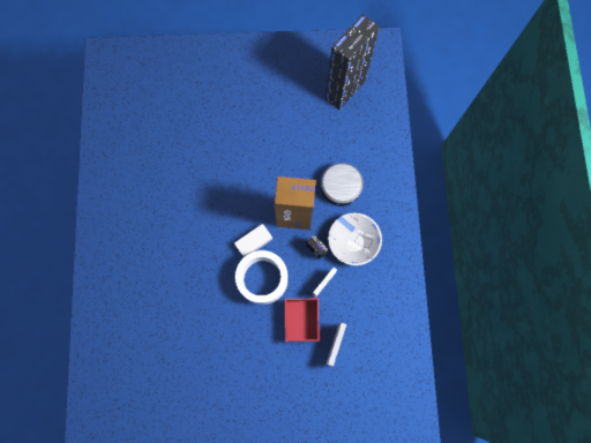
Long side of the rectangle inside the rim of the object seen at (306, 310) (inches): 3.0
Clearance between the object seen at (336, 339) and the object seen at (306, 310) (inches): 1.1
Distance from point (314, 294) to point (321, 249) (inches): 3.4
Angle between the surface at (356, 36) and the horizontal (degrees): 0
